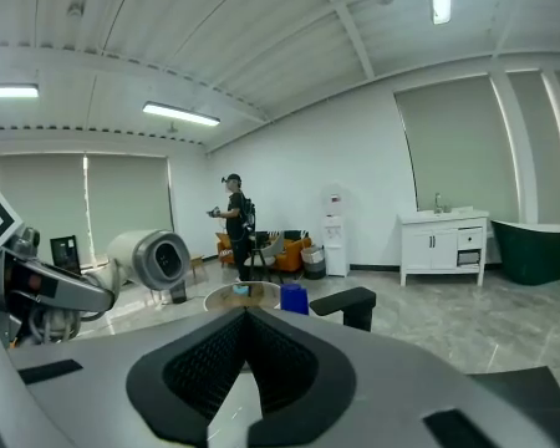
the dryer at 156,258 distance from viewpoint: 0.17 metres
the spot at pixel 113,202 camera depth: 2.55 metres
range offset the spot at pixel 342,214 behind the spot at pixel 183,51: 1.24 metres
which nearer the spot at pixel 274,210 vs the spot at pixel 178,115: the spot at pixel 178,115
the spot at pixel 397,172 camera depth: 2.29 metres
the dryer at 156,258 to the spot at pixel 183,51 dist: 2.27 metres
camera depth of the spot at pixel 115,110: 1.78 metres
